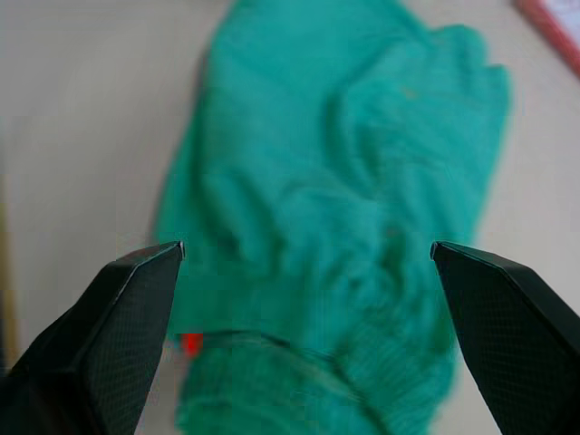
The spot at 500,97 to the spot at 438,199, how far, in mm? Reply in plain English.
The actual distance between the spot at 500,97 and the spot at 438,199 is close to 160 millimetres.
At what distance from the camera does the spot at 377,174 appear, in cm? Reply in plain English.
The camera sees the spot at 377,174 at a depth of 22.5 centimetres.
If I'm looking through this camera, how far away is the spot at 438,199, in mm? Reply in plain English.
Relative to the camera, the spot at 438,199 sits at a depth of 235 millimetres.
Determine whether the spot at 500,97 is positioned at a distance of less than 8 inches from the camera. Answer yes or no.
no
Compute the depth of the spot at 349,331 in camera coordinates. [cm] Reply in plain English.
From where the picture was taken, the spot at 349,331 is about 16.1 centimetres away.
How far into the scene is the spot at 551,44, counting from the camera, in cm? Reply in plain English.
From the viewpoint of this photo, the spot at 551,44 is 38.3 centimetres away.
